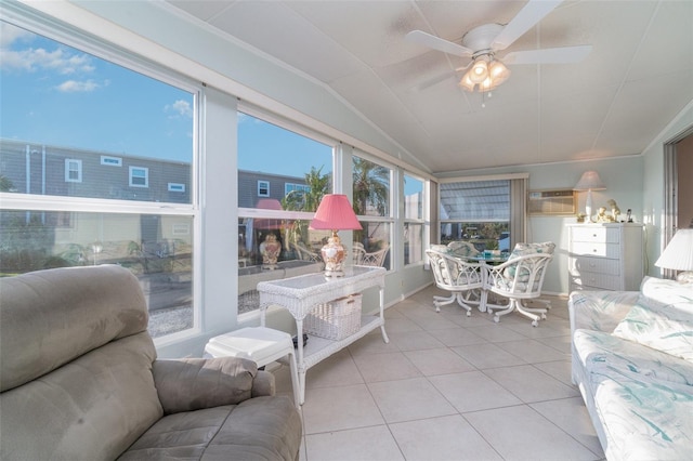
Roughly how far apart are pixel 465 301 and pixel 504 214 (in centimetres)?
215

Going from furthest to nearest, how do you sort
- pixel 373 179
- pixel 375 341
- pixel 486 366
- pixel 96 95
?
pixel 373 179
pixel 375 341
pixel 486 366
pixel 96 95

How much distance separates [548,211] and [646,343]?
3.79 meters

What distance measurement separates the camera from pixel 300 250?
275cm

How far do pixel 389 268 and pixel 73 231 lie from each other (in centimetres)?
351

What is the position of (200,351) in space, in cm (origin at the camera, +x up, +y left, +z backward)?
(-79, 96, -184)

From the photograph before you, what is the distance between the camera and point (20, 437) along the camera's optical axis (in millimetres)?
762

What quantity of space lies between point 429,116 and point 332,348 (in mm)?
2793

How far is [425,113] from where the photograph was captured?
3.28 metres

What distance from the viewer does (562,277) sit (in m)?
4.64

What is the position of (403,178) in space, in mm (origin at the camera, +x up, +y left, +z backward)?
(839, -909, -4488)

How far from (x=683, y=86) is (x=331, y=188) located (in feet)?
11.1

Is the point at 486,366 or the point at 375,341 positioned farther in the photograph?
the point at 375,341

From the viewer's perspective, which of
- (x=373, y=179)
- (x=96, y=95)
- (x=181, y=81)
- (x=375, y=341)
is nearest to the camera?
(x=96, y=95)

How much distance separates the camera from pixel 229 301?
2.01 m

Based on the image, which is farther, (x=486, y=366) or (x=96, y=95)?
(x=486, y=366)

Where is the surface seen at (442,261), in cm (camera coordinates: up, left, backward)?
(-41, -129, -377)

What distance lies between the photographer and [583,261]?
4.02 meters

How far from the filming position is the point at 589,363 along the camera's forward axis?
1.46 metres

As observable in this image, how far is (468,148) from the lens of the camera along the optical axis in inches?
172

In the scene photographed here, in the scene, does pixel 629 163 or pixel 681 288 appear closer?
pixel 681 288

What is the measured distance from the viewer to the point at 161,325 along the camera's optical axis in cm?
174

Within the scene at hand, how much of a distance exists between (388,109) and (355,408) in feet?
9.54
